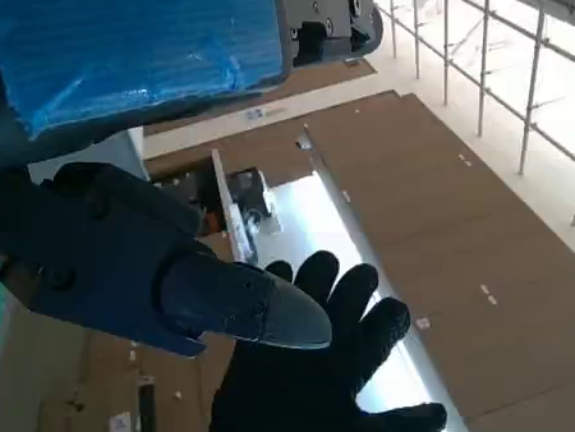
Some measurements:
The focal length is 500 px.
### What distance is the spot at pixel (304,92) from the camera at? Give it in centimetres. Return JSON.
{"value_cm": 431}

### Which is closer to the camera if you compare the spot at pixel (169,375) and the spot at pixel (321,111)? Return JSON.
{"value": "spot at pixel (169,375)"}

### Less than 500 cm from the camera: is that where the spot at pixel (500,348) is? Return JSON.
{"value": true}

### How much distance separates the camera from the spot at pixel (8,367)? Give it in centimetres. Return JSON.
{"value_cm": 195}

